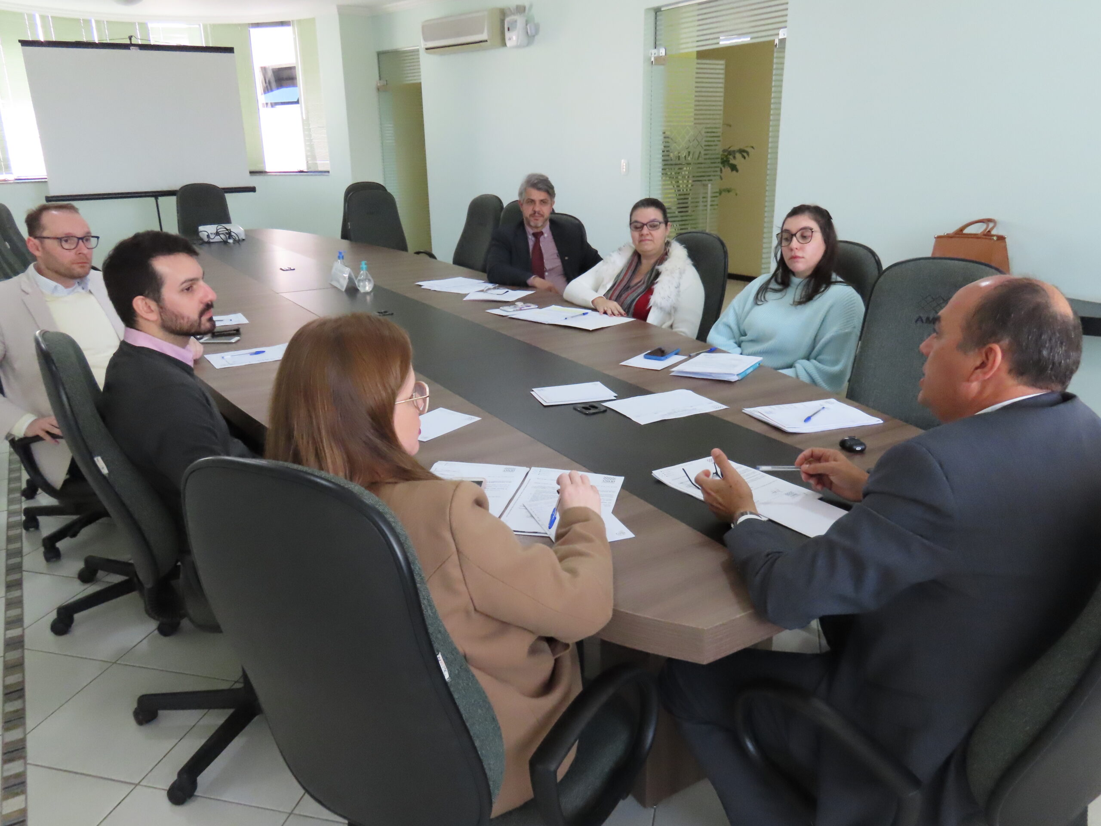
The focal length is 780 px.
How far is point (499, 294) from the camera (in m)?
3.680
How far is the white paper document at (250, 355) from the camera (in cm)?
267.4
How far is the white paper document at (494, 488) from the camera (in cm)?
164.6
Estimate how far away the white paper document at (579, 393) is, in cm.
218.8
